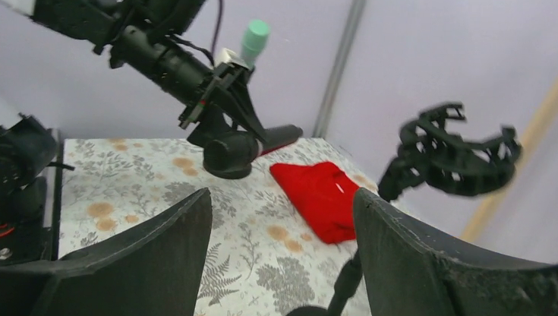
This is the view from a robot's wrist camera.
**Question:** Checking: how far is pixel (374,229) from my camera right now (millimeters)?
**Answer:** Around 111 mm

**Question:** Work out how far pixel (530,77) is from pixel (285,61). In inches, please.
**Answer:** Around 22.1 in

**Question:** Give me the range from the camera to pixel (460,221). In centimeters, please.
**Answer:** Around 70.3 cm

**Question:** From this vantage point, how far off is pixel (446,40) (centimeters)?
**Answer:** Around 71.3 cm

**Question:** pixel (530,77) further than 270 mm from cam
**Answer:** Yes

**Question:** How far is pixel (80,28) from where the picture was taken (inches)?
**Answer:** Around 14.4 in

